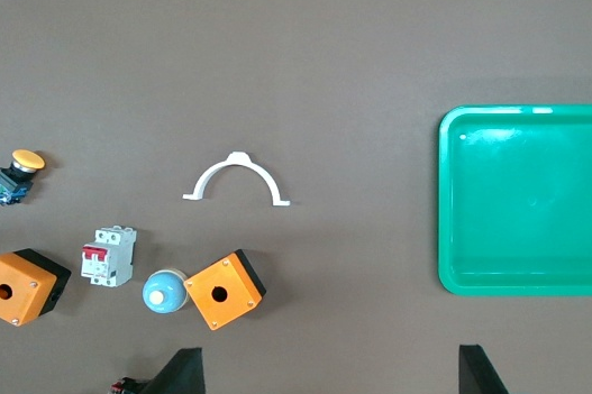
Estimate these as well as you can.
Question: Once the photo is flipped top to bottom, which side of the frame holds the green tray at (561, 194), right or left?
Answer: Right

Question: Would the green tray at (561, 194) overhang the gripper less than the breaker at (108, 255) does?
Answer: No

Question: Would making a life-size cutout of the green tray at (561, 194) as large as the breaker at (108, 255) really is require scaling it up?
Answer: No

